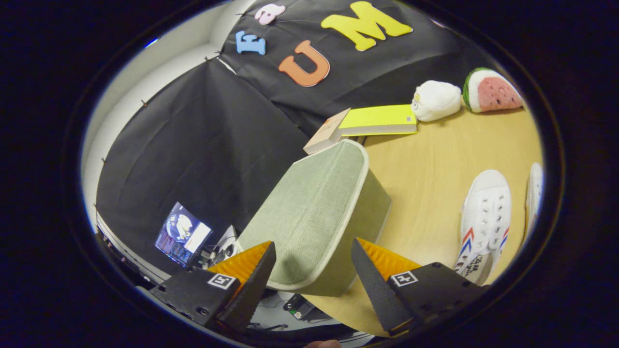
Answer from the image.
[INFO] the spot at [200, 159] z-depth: 34.9 inches
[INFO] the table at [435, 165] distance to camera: 10.6 inches
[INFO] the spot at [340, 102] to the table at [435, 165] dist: 26.4 inches
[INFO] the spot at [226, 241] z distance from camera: 33.5 inches
